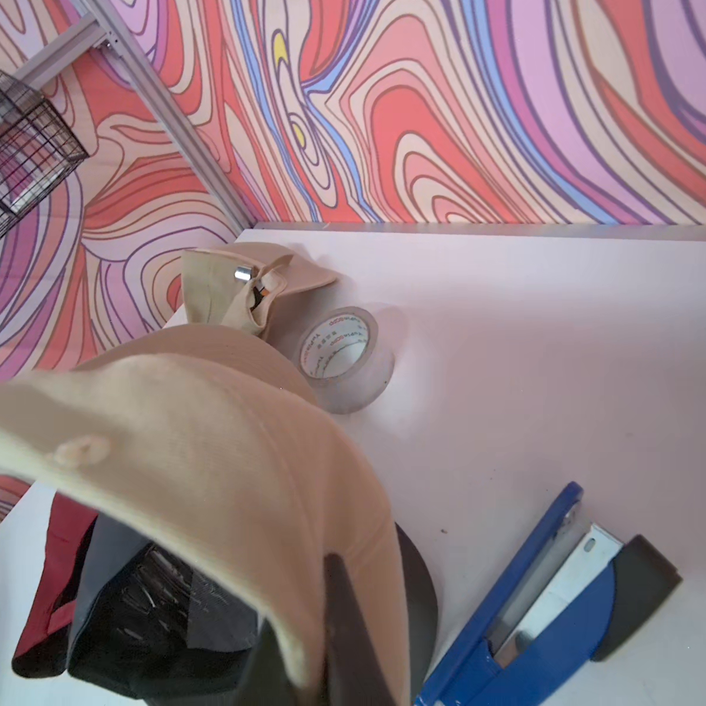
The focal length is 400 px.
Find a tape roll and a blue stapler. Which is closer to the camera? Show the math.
Tape roll: at (337, 339), depth: about 45.6 cm
Blue stapler: at (580, 586), depth: about 22.0 cm
Comparison: 22.0 < 45.6
Answer: blue stapler
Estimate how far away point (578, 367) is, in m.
0.318
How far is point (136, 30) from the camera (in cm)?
62.4
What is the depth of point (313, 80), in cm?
49.8
